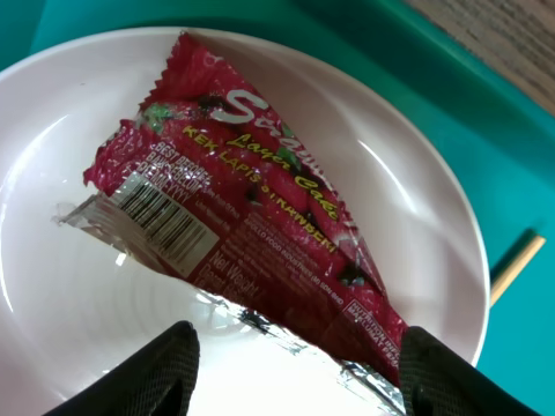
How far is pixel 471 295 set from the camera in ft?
0.409

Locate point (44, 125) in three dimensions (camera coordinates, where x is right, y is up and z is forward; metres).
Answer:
(-0.071, 0.025, 0.119)

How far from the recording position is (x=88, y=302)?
0.480 feet

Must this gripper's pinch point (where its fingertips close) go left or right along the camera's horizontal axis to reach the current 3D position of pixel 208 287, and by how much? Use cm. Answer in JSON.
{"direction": "left", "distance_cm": 2.3}

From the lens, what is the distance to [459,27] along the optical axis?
11.2cm

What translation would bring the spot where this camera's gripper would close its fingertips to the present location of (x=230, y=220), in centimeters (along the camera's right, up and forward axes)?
(-1.7, 3.1, 0.7)

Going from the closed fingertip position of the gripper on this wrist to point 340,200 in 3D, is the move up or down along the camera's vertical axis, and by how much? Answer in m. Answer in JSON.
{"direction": "up", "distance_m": 0.036}

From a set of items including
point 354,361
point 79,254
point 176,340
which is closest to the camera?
point 176,340

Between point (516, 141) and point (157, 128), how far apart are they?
108mm

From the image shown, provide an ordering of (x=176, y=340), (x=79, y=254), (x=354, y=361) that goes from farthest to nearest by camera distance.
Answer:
(x=79, y=254) > (x=354, y=361) > (x=176, y=340)

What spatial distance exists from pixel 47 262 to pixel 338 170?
10.9 centimetres

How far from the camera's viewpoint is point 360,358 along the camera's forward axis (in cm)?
10.7

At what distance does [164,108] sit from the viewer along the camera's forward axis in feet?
0.320

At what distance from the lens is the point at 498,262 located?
137mm

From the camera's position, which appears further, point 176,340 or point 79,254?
point 79,254

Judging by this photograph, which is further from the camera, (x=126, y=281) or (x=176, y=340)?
(x=126, y=281)

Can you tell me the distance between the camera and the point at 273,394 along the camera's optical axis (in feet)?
0.522

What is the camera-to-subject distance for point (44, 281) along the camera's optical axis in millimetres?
143

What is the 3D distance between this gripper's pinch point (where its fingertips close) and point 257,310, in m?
0.016

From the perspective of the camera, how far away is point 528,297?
14.3cm

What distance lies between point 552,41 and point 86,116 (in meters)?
0.147

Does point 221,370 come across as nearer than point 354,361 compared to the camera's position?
No

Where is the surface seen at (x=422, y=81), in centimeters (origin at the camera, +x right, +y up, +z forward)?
(4.4, 3.8, 11.1)

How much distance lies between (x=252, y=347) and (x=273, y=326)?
50 mm

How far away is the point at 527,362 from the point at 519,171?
0.090 m

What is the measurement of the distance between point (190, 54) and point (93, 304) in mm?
103

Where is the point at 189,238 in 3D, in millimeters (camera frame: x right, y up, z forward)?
(-23, -8, 101)
